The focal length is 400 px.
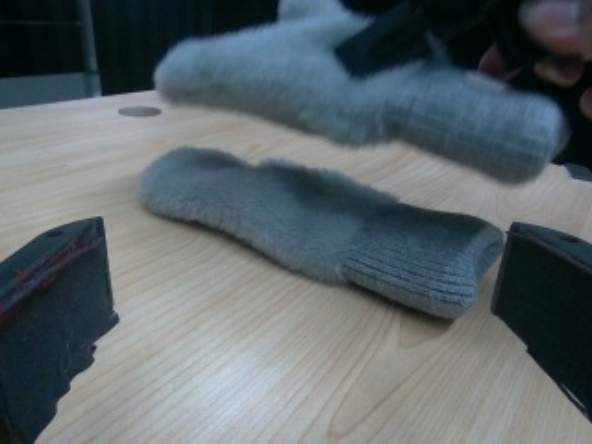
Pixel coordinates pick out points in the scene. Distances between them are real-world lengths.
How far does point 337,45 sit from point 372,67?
0.90 inches

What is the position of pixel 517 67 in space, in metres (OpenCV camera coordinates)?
(0.099, -0.070, 0.188)

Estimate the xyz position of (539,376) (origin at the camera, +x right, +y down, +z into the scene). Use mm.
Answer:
(102, 65, 177)

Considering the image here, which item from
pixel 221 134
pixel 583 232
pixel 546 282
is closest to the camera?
pixel 546 282

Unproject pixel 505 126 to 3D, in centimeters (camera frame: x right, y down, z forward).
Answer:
(8.5, -3.9, 17.0)

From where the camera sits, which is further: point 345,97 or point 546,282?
point 345,97

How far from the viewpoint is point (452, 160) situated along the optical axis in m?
0.188

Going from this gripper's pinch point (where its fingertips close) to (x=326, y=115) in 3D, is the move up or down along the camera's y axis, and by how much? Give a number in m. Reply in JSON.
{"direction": "up", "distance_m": 0.058}

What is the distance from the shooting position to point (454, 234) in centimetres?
19.9

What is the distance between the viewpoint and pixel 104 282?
8.3cm

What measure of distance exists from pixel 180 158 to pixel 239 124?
195 mm

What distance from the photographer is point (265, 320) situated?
184mm

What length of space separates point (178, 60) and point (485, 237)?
18.3 cm

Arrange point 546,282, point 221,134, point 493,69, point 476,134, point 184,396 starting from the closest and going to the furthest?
point 546,282 < point 184,396 < point 476,134 < point 493,69 < point 221,134

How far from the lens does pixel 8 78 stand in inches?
33.53

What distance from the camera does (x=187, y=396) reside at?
0.472 feet

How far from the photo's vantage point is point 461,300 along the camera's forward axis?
0.600 ft

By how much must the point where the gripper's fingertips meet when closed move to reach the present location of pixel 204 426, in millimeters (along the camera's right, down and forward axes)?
(-33, 64, 22)

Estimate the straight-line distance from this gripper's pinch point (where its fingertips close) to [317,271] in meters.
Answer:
0.103

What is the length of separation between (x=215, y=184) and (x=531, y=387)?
0.603 ft

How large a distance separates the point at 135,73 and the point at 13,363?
3.674 feet

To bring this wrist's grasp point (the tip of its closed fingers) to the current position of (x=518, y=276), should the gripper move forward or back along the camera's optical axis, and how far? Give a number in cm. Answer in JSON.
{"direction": "back", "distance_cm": 2.5}

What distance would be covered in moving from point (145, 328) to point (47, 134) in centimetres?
29.6

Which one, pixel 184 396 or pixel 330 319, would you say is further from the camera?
pixel 330 319

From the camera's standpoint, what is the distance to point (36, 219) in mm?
235

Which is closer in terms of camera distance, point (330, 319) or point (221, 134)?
point (330, 319)

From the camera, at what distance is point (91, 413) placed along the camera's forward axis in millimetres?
132
